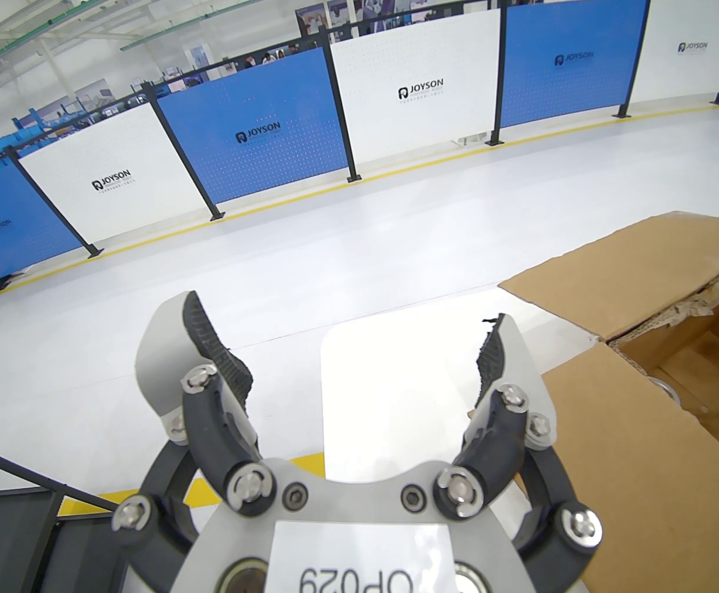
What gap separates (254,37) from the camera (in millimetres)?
5366

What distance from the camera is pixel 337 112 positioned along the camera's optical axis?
2404mm

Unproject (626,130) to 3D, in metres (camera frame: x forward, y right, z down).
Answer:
(2.580, 2.581, -1.599)

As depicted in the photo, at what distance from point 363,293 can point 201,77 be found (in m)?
2.315

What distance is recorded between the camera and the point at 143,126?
86.46 inches

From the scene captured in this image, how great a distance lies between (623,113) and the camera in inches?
111.04

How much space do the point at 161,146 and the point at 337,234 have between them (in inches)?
70.96

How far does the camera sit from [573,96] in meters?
2.625

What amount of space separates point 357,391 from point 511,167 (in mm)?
2589

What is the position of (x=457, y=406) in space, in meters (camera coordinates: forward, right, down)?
(0.418, 0.146, 0.164)

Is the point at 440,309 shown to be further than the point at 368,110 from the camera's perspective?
No

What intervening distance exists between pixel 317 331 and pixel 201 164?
2.134 metres

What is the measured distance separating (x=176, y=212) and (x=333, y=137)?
1.693 meters

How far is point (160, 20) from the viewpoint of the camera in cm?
494.4

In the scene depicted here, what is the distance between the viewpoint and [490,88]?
8.121 feet

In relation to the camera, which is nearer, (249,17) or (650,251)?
(650,251)

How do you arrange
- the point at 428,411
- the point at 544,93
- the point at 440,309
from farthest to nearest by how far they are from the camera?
the point at 544,93 → the point at 440,309 → the point at 428,411

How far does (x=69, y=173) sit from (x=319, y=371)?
9.768 ft

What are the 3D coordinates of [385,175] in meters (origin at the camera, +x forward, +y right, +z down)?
(2.693, 0.252, -1.155)

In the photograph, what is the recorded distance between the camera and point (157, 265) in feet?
7.226

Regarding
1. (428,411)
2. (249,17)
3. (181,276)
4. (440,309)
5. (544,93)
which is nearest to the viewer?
(428,411)

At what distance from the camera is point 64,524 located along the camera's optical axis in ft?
2.686

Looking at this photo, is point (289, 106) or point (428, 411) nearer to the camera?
point (428, 411)
